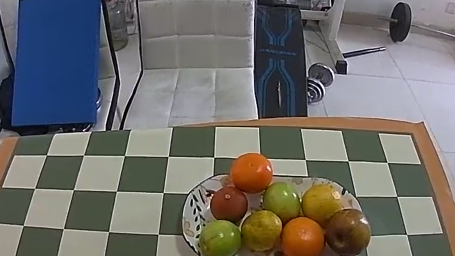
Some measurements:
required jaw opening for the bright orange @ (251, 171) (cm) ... 6.3
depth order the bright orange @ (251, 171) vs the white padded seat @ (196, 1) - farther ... white padded seat
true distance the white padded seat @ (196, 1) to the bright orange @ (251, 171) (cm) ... 81.6
